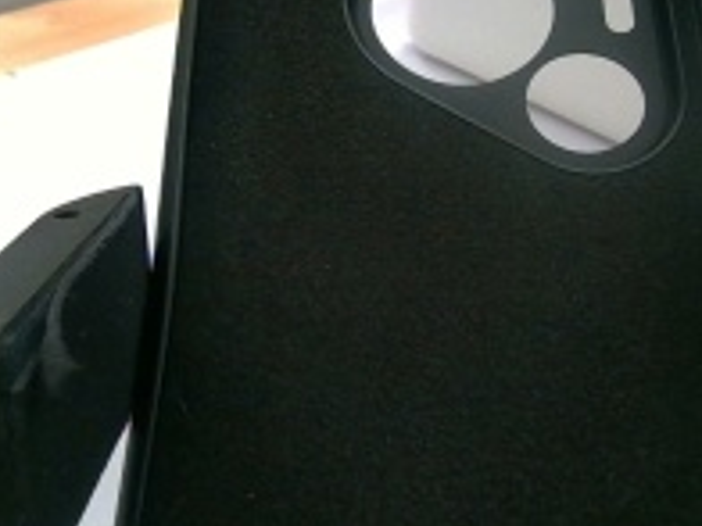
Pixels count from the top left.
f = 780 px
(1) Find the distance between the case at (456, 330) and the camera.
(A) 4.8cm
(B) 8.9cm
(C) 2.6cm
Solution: B
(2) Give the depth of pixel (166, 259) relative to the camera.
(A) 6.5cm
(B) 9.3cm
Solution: B
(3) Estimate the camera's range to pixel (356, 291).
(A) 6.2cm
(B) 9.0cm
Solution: B
